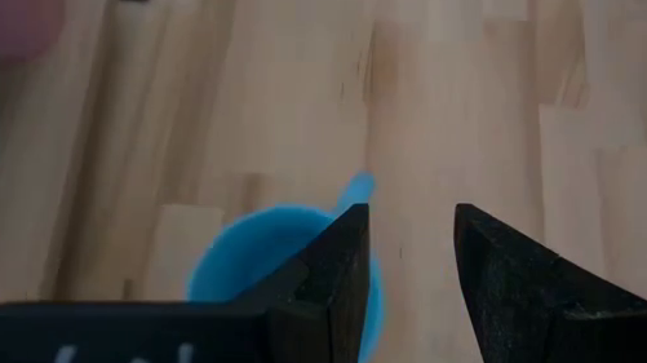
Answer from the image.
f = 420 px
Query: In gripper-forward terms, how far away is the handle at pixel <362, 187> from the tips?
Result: 18.1 centimeters or so.
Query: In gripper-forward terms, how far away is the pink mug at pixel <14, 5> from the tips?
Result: 13.6 centimeters or so.
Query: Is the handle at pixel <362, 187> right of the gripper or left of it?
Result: For the handle at pixel <362, 187>, it's left.
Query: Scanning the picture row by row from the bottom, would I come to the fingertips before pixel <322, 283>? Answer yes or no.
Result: No.
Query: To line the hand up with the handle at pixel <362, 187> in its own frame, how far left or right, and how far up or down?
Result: You'd move 2.5 centimeters left and 7.1 centimeters down.
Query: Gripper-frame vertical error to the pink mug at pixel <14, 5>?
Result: The gripper should go 5.4 centimeters up.
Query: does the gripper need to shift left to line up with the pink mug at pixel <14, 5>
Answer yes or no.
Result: yes
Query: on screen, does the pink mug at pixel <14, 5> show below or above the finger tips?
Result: In the shot, the pink mug at pixel <14, 5> is above the finger tips.
